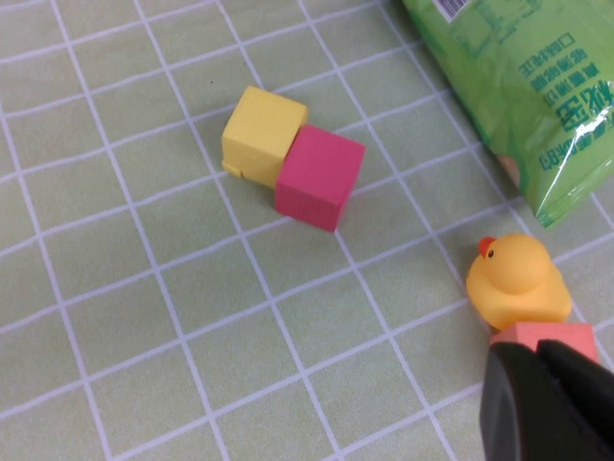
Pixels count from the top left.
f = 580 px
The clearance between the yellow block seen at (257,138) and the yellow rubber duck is 4.3 in.
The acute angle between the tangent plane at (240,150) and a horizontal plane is 90 deg.
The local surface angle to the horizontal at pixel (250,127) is 2 deg.
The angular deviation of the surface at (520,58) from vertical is 41 deg.
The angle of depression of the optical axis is 65 deg.
